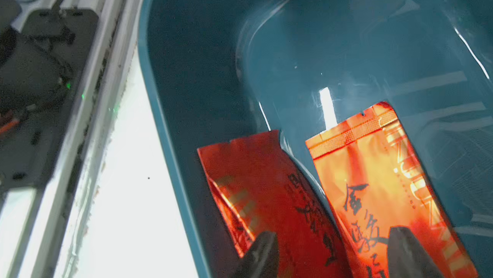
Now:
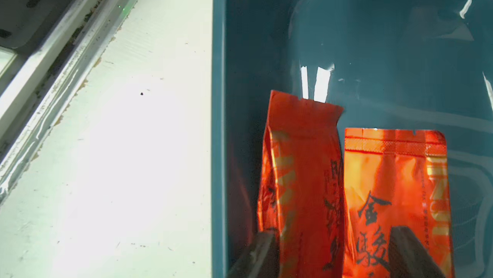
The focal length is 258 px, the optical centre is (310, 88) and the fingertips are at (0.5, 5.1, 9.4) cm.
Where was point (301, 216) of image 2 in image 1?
[278, 231]
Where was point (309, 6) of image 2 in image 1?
[250, 45]
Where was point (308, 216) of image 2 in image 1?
[285, 227]
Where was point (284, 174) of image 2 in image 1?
[243, 207]
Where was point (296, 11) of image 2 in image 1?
[238, 57]
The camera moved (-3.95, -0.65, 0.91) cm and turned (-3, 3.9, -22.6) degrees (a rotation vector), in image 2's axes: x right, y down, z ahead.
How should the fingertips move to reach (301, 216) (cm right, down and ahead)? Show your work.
Match in image 1: (278, 231)
Lens distortion: small
With the camera's turn undone = (278, 231) rotated by (3, -3.9, 22.6) degrees = (212, 190)
Parallax in x = 212 - 301 = -89 px
Pixels from centre = 212 - 310 = -98 px
Depth = (focal length * move right - pixels from centre * move ahead) / parallax = (258 * (-3.95) - (-98) * 0.91) / (-89) = (-1019.1 - (-89.18)) / (-89) = -929.92 / (-89) = 10.4 cm
Right of the camera ≈ -0.4 cm
Down from the camera ≈ 4.9 cm
Offset = (right, down, depth) - fingertips = (-0.4, 4.9, 10.4) - (0.5, 5.1, 9.4) = (-0.9, -0.2, 1.0) cm
Would the fingertips close on that exact spot? maybe
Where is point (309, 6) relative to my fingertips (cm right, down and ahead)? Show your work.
Match in image 1: (250, 45)
Lens distortion: small
With the camera's turn undone = (250, 45) rotated by (3, -3.9, 22.6) degrees = (255, 7)
Parallax in x = 255 - 309 = -54 px
Pixels from centre = 255 - 310 = -55 px
Depth = (focal length * move right - pixels from centre * move ahead) / parallax = (258 * (-3.95) - (-55) * 0.91) / (-54) = (-1019.1 - (-50.05)) / (-54) = -969.05 / (-54) = 17.9 cm
Right of the camera ≈ -0.1 cm
Down from the camera ≈ -5.3 cm
Offset = (right, down, depth) - fingertips = (-0.1, -5.3, 17.9) - (0.5, 5.1, 9.4) = (-0.6, -10.4, 8.5) cm
Would the fingertips close on that exact spot? no
